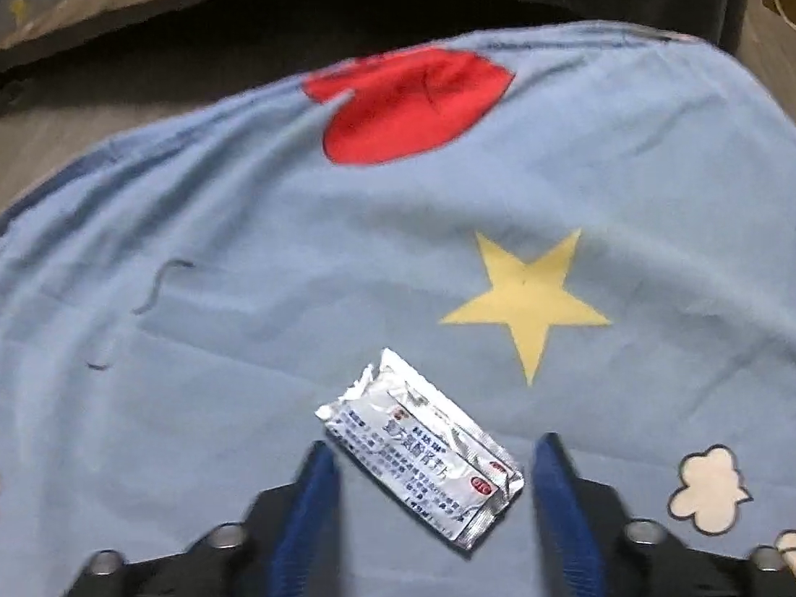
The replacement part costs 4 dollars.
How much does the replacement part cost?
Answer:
4 dollars
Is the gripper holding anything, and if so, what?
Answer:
No, it isn't holding anything.
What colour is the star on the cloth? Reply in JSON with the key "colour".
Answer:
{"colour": "yellow"}
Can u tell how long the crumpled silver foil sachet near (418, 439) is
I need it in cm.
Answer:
5.9
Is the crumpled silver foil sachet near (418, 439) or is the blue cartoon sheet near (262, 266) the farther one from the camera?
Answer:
blue cartoon sheet
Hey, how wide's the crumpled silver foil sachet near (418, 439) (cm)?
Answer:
3.2
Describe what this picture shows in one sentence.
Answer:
A torn silver foil packet with printed text lies on a light blue cloth decorated with cartoon shapes, with two dark gripper fingers at the bottom edge.
